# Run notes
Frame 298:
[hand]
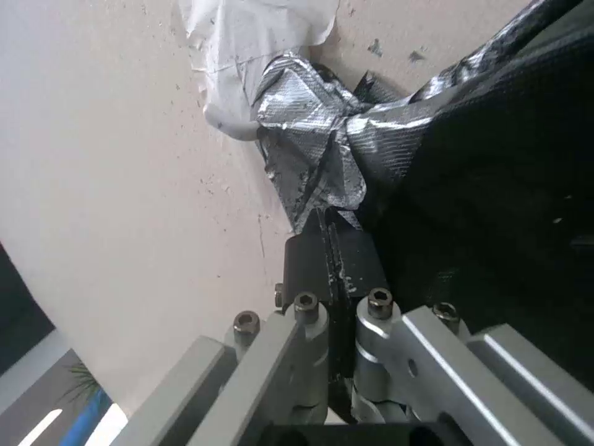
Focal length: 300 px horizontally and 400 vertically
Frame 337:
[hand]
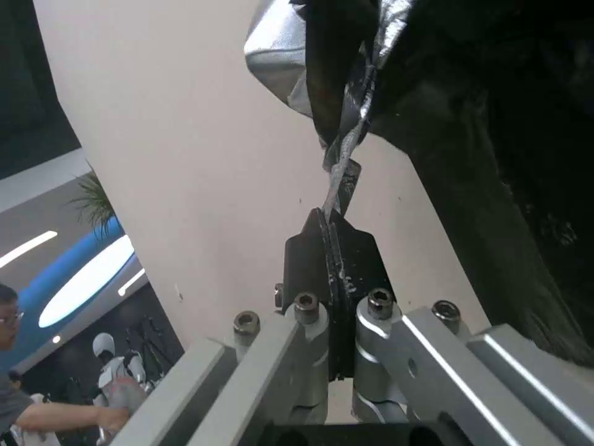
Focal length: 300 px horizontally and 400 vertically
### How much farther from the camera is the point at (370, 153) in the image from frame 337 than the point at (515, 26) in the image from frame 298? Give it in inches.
12 inches

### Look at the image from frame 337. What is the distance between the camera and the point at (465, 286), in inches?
Approx. 14 inches

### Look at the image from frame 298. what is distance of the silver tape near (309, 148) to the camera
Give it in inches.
Approx. 5 inches

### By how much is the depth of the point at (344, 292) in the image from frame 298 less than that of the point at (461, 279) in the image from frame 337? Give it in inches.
10 inches

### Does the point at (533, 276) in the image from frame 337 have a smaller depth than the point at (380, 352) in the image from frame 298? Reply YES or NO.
NO

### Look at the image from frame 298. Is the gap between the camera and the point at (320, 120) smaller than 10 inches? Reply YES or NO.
YES

